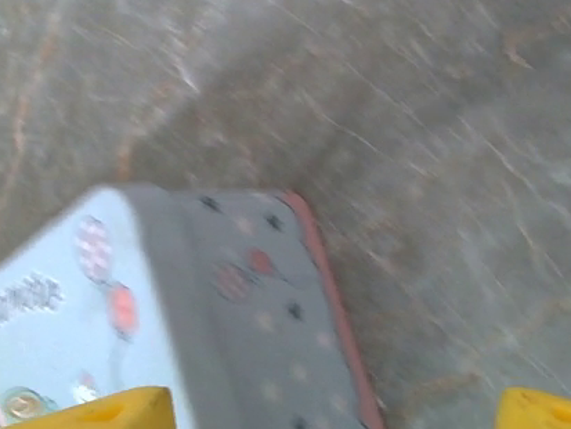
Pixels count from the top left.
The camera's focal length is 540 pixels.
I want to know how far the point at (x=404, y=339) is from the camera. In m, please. 0.175 metres
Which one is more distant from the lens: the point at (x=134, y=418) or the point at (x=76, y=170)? the point at (x=76, y=170)
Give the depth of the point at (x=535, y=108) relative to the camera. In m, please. 0.144 metres
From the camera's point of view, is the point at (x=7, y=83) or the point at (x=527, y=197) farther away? the point at (x=7, y=83)
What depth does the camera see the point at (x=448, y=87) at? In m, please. 0.160 metres
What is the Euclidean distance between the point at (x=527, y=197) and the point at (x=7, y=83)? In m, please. 0.327 metres
